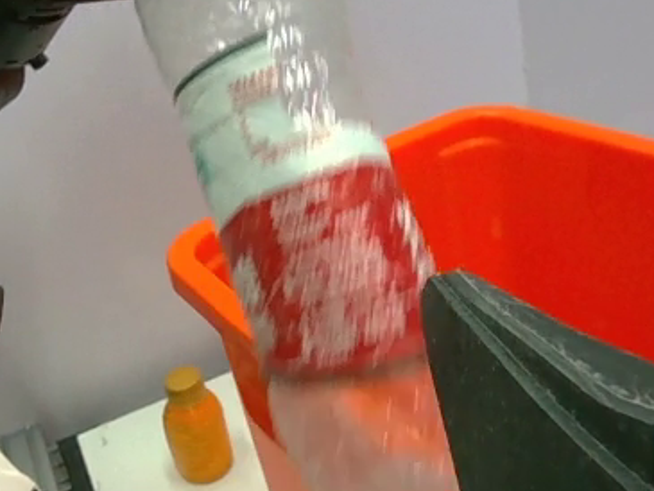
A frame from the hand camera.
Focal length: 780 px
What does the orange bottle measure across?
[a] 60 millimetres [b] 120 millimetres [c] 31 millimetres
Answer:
a
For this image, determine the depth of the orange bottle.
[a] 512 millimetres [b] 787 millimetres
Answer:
b
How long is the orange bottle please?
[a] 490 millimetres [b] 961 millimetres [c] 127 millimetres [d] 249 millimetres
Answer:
c
